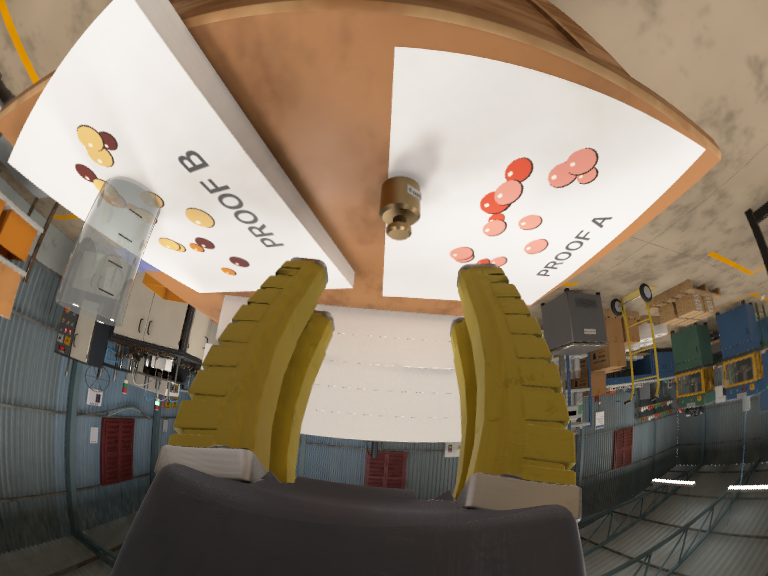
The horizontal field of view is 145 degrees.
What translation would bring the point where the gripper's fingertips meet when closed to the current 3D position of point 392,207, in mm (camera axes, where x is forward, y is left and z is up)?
(58, -2, 64)

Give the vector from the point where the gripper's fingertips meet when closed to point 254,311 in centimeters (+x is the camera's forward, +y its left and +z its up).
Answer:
(-4.4, 5.0, 0.0)

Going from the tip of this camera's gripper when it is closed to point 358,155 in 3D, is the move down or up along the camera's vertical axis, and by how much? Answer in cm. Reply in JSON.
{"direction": "up", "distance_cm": 10.1}

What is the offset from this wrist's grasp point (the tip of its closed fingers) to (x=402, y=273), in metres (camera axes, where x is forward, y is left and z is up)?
(0.229, -0.019, 0.026)

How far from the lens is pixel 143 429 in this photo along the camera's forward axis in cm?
342.6

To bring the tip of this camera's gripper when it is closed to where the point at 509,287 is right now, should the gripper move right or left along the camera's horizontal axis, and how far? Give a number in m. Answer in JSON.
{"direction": "right", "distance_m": 0.047}

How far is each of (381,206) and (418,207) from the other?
26 mm

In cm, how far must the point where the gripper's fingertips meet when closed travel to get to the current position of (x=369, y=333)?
36.4

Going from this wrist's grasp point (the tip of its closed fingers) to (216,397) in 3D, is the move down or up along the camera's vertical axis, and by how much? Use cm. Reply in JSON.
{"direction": "down", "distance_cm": 2.1}

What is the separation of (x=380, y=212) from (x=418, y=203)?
0.092ft

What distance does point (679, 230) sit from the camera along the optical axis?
1.42 metres

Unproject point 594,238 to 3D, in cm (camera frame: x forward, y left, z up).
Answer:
(25.9, -21.7, 5.1)

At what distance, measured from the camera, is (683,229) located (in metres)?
1.40

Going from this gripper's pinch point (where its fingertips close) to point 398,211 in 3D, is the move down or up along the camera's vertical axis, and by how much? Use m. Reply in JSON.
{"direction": "up", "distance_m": 0.062}

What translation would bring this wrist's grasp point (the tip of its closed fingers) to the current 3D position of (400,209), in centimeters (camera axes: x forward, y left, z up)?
(5.8, -0.8, 6.3)

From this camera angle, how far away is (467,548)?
1.41 inches

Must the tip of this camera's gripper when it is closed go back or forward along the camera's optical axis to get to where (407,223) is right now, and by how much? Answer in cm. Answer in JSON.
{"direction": "forward", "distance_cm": 7.4}

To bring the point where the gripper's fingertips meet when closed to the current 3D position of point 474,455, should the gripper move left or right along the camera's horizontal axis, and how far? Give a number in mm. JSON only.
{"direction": "right", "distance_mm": 18}

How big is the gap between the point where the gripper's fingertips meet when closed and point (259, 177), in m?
0.13

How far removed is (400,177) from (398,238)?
0.149ft
